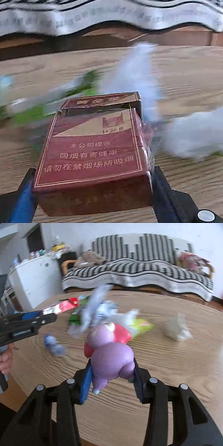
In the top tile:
Which object has the greater depth, the red cigarette box at x=95, y=156 or the green carton at x=31, y=108?
The green carton

Let's figure out how wide the red cigarette box at x=95, y=156 is.
0.058 meters

